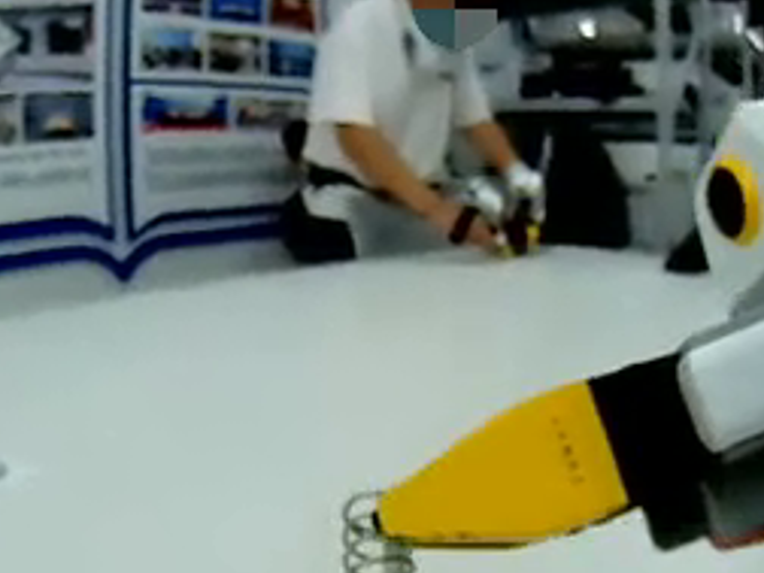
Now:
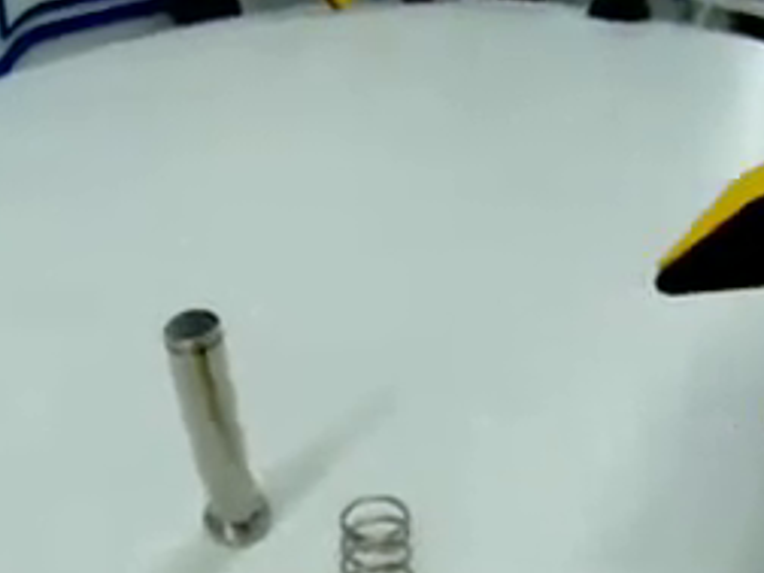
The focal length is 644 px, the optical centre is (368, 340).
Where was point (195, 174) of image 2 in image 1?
[345, 426]
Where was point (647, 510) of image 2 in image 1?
out of view
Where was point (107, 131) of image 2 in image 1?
[264, 374]
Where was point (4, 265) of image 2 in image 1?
[208, 476]
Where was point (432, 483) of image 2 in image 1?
out of view
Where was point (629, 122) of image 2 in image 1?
hidden
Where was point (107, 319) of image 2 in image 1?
[300, 527]
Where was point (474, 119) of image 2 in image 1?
hidden
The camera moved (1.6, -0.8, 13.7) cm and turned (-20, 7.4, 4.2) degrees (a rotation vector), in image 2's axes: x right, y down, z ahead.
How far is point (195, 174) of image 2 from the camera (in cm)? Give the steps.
Match in image 1: (345, 426)
Lens distortion: too large to triangulate
Depth: about 36.3 cm
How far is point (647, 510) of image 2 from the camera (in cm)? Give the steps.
Match in image 1: out of view, so can't triangulate
Depth: about 15.0 cm
